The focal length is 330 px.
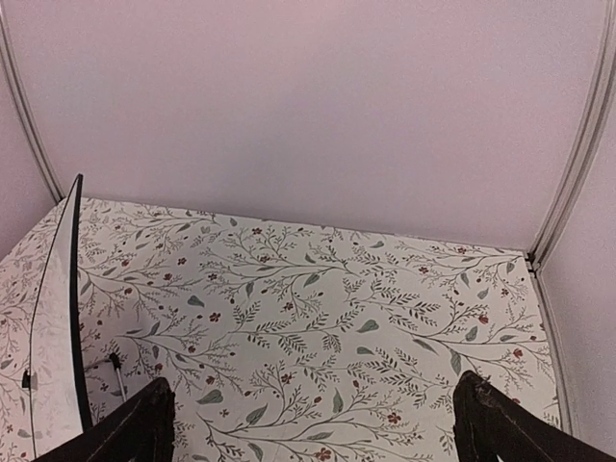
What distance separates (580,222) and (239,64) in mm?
601

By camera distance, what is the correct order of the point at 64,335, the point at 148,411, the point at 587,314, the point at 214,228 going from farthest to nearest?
the point at 214,228 → the point at 587,314 → the point at 64,335 → the point at 148,411

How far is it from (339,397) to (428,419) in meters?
0.11

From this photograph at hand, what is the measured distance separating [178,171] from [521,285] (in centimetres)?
66.4

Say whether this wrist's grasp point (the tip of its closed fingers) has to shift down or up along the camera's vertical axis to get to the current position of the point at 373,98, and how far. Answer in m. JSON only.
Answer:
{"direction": "up", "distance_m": 0.243}

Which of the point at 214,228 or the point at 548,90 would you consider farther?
the point at 214,228

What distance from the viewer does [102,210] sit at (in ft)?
2.21

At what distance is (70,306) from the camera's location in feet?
0.57

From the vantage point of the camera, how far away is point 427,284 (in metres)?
0.48

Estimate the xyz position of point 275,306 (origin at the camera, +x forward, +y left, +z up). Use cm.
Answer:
(46.1, 4.9, -11.0)

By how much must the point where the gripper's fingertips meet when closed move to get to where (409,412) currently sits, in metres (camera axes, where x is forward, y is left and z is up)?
(0.237, -0.115, -0.160)

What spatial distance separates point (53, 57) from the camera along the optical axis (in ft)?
1.60

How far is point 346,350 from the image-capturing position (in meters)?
0.40

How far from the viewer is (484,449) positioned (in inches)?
2.89

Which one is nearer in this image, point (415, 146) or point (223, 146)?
point (415, 146)

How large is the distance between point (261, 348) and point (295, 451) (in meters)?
0.14

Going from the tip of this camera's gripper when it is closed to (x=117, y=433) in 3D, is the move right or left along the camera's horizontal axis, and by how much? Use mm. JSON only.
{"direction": "left", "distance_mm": 49}

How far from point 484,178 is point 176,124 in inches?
21.37

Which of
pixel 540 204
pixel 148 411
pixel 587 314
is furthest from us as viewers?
pixel 540 204

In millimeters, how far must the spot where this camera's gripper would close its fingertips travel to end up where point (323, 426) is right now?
287

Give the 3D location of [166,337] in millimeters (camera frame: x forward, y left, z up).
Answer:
(419, 202, -152)

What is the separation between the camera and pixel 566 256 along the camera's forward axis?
0.44 metres

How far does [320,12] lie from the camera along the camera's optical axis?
0.38 meters

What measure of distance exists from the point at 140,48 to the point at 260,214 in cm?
38.9

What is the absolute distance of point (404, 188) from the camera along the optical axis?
1.734 ft

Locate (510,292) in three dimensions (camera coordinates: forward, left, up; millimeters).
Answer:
(455, -324, -101)

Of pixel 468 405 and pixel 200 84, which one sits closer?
pixel 468 405
